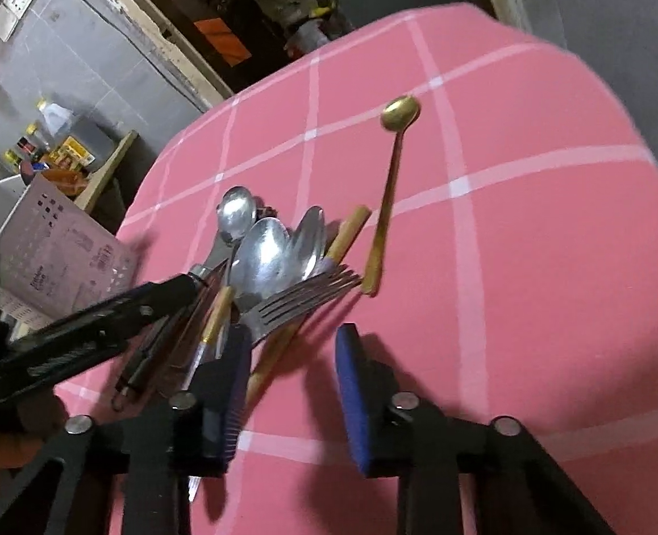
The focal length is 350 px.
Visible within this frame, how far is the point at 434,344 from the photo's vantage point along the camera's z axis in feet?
0.39

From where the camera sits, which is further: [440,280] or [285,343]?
[285,343]

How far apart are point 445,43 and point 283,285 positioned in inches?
8.33

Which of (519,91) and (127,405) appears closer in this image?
(519,91)

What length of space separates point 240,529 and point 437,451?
10.6 cm

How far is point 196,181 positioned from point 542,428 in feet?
1.11

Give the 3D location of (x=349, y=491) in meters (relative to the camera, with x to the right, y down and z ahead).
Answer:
(0.010, 0.081, 0.107)

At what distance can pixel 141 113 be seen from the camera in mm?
714

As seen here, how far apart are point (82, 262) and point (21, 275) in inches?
2.46

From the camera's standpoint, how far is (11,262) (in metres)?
0.18

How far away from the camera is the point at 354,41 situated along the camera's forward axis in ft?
0.91

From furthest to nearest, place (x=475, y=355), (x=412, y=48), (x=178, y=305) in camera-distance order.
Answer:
1. (x=412, y=48)
2. (x=178, y=305)
3. (x=475, y=355)

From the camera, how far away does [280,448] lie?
13.1 cm

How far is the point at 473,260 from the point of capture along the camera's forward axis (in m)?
0.12

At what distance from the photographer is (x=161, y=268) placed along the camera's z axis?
277 mm

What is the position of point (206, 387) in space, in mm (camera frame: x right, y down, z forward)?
(-32, 33, 87)

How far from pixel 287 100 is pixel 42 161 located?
89.7cm

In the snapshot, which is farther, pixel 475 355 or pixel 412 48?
pixel 412 48

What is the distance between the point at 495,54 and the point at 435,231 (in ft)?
0.48

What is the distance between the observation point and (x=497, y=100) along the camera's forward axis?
161 mm

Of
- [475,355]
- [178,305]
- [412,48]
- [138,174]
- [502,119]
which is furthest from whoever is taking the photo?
[138,174]

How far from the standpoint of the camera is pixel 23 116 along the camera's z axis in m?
0.64

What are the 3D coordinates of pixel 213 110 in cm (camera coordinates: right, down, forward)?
(-13.7, -19.0, 37.8)
